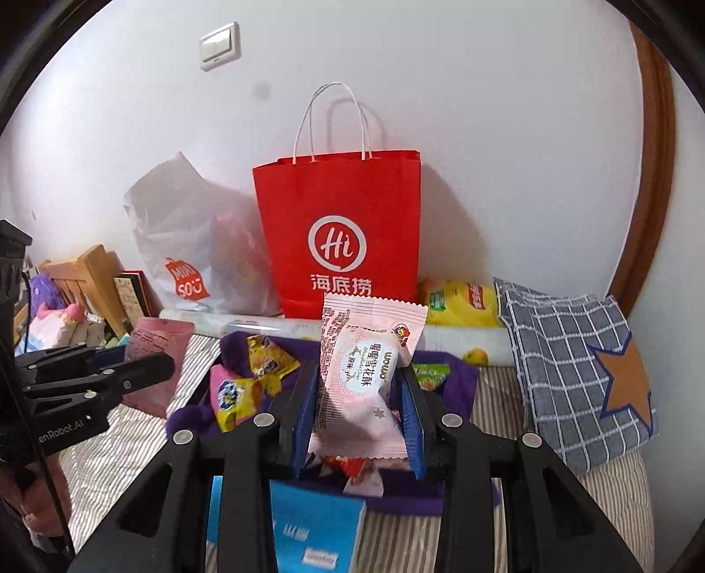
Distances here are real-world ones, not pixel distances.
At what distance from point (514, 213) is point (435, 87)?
236 mm

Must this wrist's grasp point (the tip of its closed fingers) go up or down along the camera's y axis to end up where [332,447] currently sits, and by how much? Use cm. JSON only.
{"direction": "down", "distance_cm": 2.6}

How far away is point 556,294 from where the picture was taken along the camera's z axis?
1.454 feet

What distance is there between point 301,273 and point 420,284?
20.4 cm

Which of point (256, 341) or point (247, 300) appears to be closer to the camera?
point (256, 341)

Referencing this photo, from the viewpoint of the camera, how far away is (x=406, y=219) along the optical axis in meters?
0.32

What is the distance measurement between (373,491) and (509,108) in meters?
0.51

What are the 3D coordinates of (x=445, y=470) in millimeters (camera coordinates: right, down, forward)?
(25, 48, 63)

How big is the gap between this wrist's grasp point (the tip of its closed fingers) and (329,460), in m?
0.16

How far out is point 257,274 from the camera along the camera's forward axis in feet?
1.47

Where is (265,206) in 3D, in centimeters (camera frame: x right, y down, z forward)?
(-12.9, -13.1, 34.8)

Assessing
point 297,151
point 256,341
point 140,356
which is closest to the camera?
point 140,356

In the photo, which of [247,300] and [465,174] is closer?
[465,174]

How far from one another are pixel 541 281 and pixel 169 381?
1.868 ft

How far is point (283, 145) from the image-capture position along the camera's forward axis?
382 mm

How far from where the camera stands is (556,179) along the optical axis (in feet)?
1.06

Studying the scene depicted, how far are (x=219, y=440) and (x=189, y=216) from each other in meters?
0.39

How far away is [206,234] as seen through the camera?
1.188 ft

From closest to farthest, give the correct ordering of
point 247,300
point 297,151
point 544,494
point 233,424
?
point 544,494, point 233,424, point 297,151, point 247,300

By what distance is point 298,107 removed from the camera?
0.34 meters

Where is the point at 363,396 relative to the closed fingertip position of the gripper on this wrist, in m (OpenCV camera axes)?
(0.001, 0.000, -0.030)

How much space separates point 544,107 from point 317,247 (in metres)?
0.42

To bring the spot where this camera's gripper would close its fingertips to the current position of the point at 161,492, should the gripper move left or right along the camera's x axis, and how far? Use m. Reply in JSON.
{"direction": "left", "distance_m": 0.054}

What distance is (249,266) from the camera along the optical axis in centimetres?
43.5

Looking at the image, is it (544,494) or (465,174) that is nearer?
(544,494)

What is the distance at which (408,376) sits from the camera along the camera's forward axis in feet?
0.34

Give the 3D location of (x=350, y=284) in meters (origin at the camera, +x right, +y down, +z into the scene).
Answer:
(-0.011, -0.022, 0.396)
